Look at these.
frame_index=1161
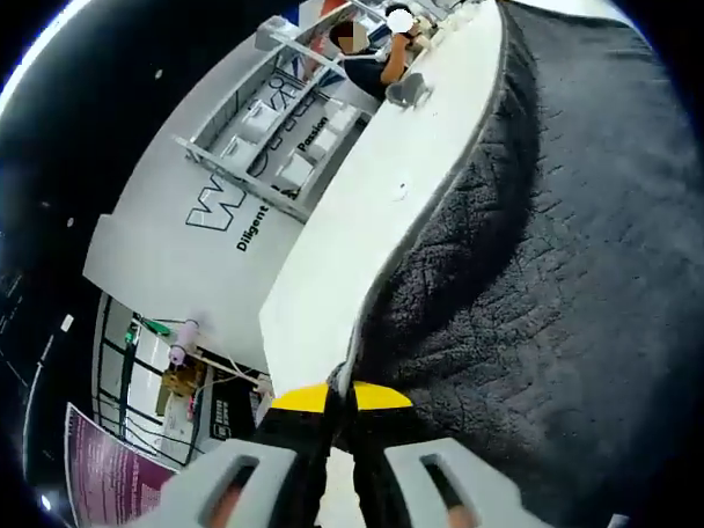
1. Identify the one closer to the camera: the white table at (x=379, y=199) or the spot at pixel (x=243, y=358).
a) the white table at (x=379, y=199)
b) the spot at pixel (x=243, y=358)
a
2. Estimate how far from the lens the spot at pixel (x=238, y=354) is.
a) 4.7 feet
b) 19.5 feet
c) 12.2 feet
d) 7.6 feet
d
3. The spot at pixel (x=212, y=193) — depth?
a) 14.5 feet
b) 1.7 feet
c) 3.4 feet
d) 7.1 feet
d
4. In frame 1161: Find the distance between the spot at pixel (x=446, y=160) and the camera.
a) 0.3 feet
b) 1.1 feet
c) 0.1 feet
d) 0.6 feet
b
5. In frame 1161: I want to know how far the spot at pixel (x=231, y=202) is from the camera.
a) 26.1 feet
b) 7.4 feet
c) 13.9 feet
b
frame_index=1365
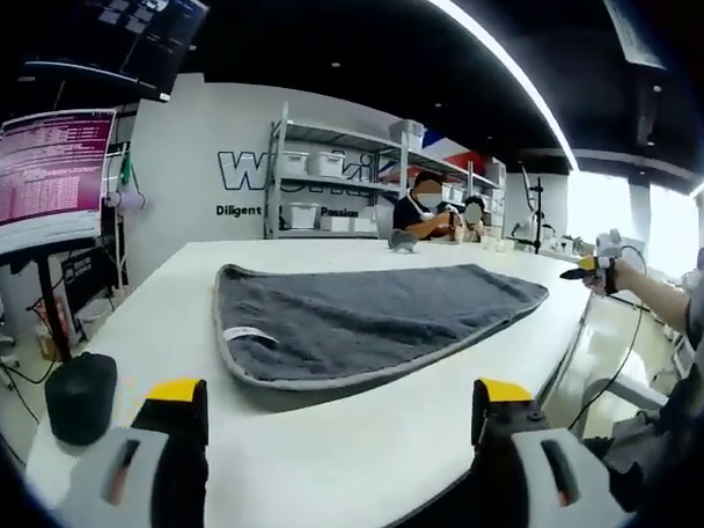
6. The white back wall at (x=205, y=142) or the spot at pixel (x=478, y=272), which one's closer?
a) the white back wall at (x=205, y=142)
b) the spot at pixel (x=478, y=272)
b
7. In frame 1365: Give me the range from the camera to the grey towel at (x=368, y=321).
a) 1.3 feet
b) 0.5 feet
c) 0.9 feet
c
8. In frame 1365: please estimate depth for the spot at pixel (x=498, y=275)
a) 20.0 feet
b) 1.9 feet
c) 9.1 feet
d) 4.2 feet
b
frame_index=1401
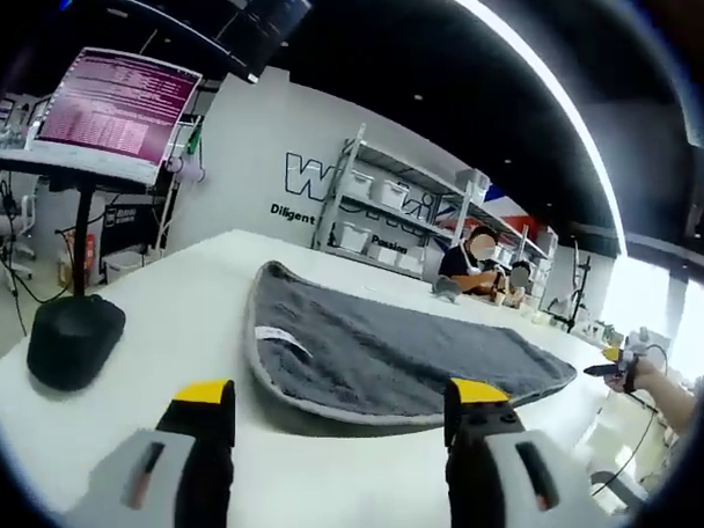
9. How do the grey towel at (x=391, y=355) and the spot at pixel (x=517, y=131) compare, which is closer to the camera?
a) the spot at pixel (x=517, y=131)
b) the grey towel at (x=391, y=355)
b
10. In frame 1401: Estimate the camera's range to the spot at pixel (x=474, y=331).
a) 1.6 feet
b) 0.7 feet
a
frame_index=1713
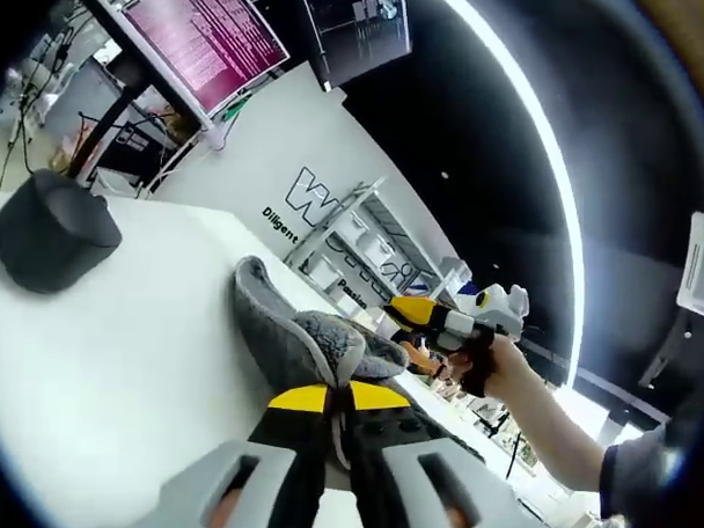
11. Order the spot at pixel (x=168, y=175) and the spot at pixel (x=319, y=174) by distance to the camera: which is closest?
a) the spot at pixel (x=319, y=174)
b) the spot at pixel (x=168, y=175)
b
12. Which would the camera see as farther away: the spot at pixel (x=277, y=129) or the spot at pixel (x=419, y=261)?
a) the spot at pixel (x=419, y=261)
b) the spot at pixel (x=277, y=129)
a
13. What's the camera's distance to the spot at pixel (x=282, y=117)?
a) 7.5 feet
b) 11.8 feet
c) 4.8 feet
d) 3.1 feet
a
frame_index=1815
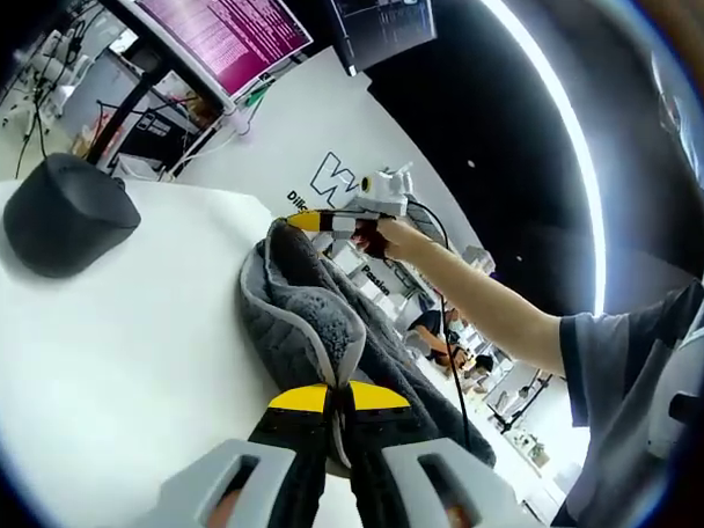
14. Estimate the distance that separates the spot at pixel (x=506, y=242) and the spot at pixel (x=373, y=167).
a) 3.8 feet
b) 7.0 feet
b
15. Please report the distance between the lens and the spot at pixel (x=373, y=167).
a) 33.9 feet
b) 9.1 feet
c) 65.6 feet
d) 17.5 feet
b
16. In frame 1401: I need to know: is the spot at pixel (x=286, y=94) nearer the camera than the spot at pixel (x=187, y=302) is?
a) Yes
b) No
b
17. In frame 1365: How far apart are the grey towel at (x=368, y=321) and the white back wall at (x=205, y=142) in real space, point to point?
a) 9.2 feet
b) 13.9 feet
a
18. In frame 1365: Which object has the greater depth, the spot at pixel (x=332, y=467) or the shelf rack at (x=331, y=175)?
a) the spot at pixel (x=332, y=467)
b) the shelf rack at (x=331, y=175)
b
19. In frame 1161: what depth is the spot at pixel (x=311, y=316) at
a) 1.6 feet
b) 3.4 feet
a
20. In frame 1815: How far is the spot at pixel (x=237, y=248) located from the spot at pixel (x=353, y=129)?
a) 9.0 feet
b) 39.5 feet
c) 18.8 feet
a
